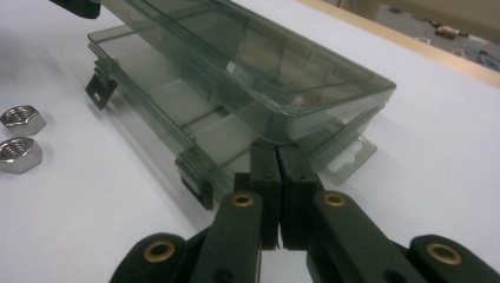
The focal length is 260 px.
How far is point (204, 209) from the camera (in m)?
0.154
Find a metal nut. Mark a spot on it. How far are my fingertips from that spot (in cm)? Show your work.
Where the fingertips would meet: at (269, 156), depth ≈ 11.2 cm
Metal nut: at (19, 149), depth ≈ 16.1 cm
Ahead = object depth - fingertip depth = 16.1 - 11.2 = 4.9 cm
Right of the fingertips ≈ -15.5 cm
Down from the fingertips ≈ -0.2 cm
Total distance = √(ahead² + right² + down²) = √(4.9² + (-15.5)² + (-0.2)²) = 16.3 cm
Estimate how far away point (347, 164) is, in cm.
14.1
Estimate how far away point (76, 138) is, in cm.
18.3
